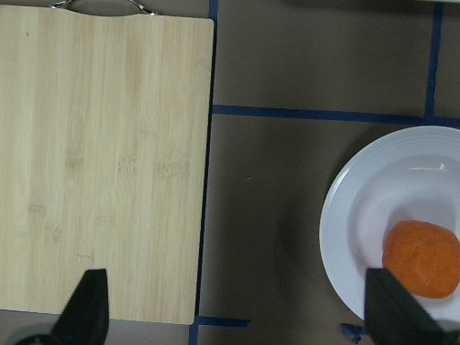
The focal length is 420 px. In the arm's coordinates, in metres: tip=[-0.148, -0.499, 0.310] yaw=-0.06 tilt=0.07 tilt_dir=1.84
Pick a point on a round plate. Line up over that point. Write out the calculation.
Round plate: at (418, 172)
Where the gripper would land: (217, 169)
Error right in the image ≈ 0.216 m
Error up in the image ≈ -0.004 m
Image right, in the arm's axes = (cos(yaw), sin(yaw)) = (cos(-0.06), sin(-0.06)) = (0.998, -0.060)
Image up, in the arm's axes = (-sin(yaw), cos(yaw)) = (0.060, 0.998)
Move = error right × image right + error up × image up = 0.216 × (0.998, -0.060) + (-0.004) × (0.060, 0.998) = (0.215, -0.017) m
Goal = tip + move = (-0.148, -0.499) + (0.215, -0.017) = (0.067, -0.516) m
Distance to move = √(0.215² + (-0.017)²) = 0.216 m
Lined up to begin with (within 0.02 m)? 0.216 ≥ 0.02, so no
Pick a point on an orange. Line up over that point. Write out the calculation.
Orange: at (422, 251)
Where the gripper would land: (217, 169)
Error right in the image ≈ 0.195 m
Error up in the image ≈ -0.072 m
Image right, in the arm's axes = (cos(yaw), sin(yaw)) = (cos(-0.06), sin(-0.06)) = (0.998, -0.060)
Image up, in the arm's axes = (-sin(yaw), cos(yaw)) = (0.060, 0.998)
Move = error right × image right + error up × image up = 0.195 × (0.998, -0.060) + (-0.072) × (0.060, 0.998) = (0.190, -0.084) m
Goal = tip + move = (-0.148, -0.499) + (0.190, -0.084) = (0.042, -0.583) m
Distance to move = √(0.190² + (-0.084)²) = 0.208 m
Lined up to begin with (within 0.02 m)? 0.208 ≥ 0.02, so no
